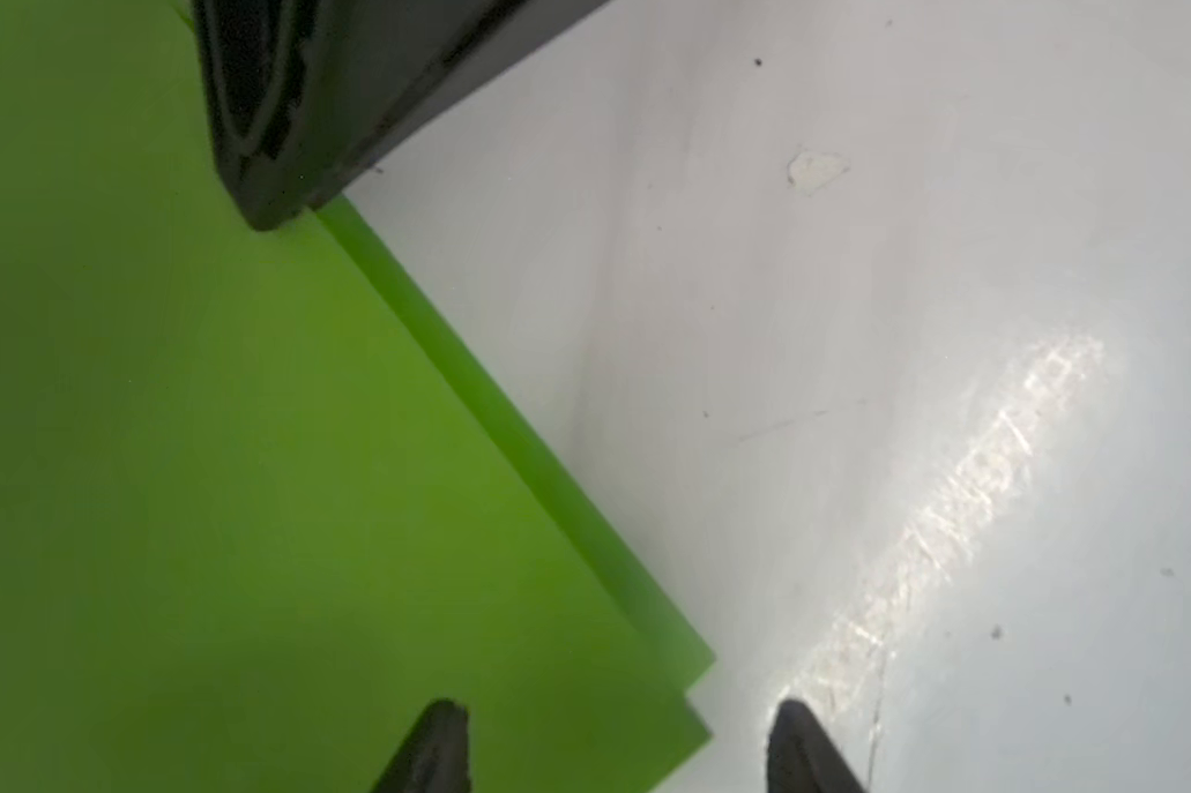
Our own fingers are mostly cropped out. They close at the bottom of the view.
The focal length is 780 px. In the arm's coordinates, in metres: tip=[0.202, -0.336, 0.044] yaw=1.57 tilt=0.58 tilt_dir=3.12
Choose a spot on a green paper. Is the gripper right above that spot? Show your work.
Green paper: pixel (116, 464)
Spot straight below the gripper: (606, 671)
Offset right in the picture ~ -0.081 m
Offset up in the picture ~ 0.030 m
Picture right, in the arm's axes = (cos(yaw), sin(yaw)) = (cos(1.57), sin(1.57)) = (0.001, 1.000)
Picture up, in the arm's axes = (-sin(yaw), cos(yaw)) = (-1.000, 0.001)
Move = offset right * picture right + offset up * picture up = -0.081 * (0.001, 1.000) + 0.030 * (-1.000, 0.001) = (-0.030, -0.081) m
Target = tip + move = (0.202, -0.336) + (-0.030, -0.081) = (0.172, -0.417) m
Distance to move = sqrt((-0.030)**2 + (-0.081)**2) = 0.086 m
Lined up (within 0.02 m)? 0.086 >= 0.02, so no
